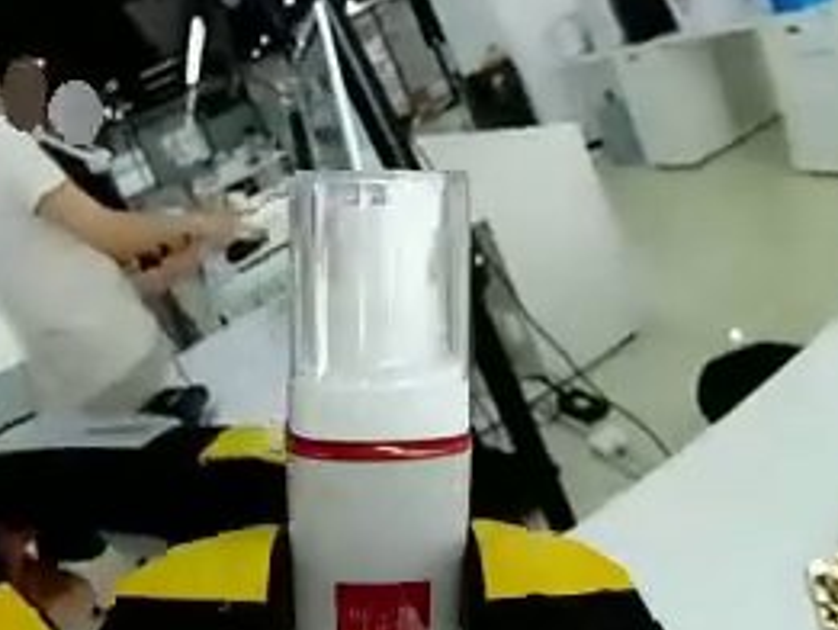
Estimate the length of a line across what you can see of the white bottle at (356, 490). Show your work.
Physical size ≈ 2.6 cm
Endpoints: (290, 490), (467, 490)
Apparent size = 467 − 290 = 177 px
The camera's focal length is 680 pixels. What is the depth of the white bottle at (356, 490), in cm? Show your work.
Depth = focal length × physical size ÷ apparent size = 680 × 2.6 ÷ 177 = 10.0 cm
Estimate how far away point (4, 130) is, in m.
1.149
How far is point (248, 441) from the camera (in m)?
0.163
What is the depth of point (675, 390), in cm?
177.7
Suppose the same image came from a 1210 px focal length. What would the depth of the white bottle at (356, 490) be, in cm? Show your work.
Depth = focal length × physical size ÷ apparent size = 1210 × 2.6 ÷ 177 = 17.8 cm
